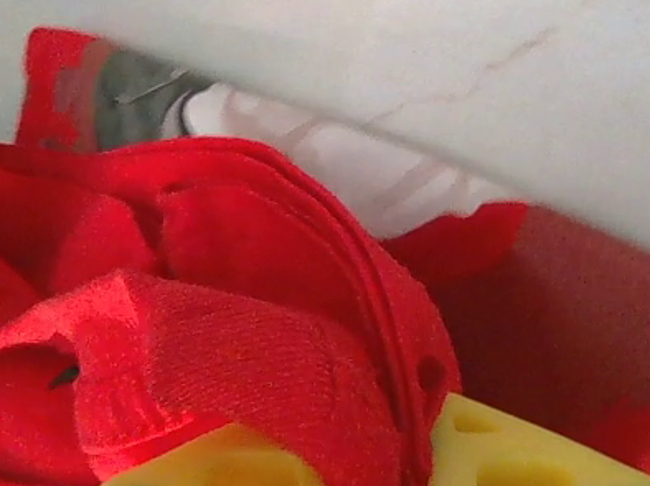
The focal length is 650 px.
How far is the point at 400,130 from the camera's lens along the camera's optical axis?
173mm

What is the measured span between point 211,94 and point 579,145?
106 millimetres

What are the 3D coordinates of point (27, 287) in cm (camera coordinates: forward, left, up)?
(16.6, 7.2, -1.1)

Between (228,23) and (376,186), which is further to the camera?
(228,23)

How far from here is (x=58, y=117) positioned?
0.762ft

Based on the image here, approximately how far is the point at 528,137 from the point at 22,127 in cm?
18.4

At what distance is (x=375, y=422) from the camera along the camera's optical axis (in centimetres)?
7.3

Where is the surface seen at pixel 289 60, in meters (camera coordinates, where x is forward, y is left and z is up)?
(0.192, 0.011, 0.055)

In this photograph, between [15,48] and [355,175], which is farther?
[15,48]

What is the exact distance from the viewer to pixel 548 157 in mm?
151

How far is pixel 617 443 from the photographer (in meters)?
0.129

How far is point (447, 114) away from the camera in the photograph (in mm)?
165

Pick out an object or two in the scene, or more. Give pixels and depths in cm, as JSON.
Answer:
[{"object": "t-shirt", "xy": [185, 340], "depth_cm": 7.7}]

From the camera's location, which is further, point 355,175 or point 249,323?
point 355,175

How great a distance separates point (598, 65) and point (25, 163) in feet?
0.499

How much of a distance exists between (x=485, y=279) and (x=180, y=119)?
0.102 m

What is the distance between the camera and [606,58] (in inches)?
5.56

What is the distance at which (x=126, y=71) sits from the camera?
215 millimetres
